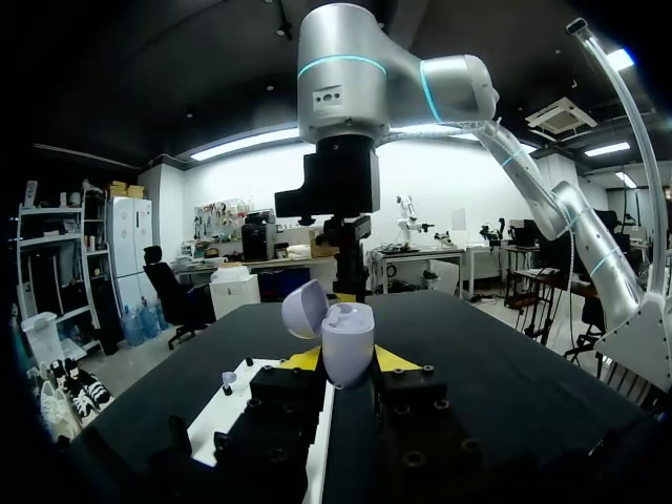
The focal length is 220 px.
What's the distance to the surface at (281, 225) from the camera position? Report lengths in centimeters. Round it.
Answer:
It's 302cm away.
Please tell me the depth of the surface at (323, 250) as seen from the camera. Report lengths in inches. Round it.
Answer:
I'd say 99in.
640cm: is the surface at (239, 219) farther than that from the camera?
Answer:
No.
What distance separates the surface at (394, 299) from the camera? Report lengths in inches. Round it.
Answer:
Roughly 25in from the viewpoint.
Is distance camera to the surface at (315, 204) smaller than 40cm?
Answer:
Yes.
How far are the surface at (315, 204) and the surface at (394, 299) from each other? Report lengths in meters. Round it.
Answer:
It's about 0.50m.
